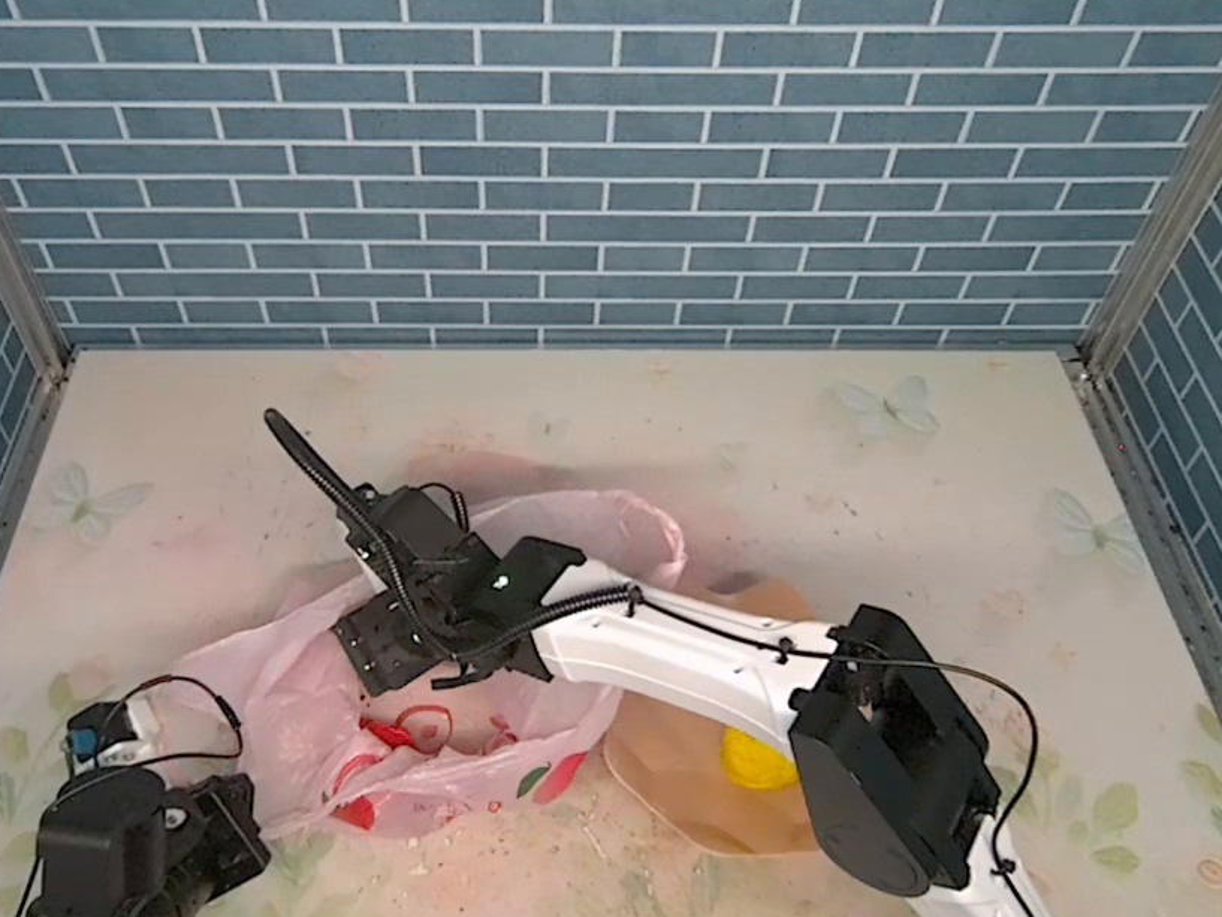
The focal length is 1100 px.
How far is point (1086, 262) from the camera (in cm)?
119.1
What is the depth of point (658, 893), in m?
0.862
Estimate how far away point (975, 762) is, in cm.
59.6
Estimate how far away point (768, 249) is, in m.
1.168
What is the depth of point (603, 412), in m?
1.190
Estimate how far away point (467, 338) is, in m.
1.269
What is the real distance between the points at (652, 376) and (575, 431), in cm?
12.3
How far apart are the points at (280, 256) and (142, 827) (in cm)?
70.7
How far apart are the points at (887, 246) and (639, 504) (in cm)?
55.2
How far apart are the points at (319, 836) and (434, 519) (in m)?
0.324
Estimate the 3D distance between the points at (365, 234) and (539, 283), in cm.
19.4
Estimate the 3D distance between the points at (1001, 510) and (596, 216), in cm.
50.8
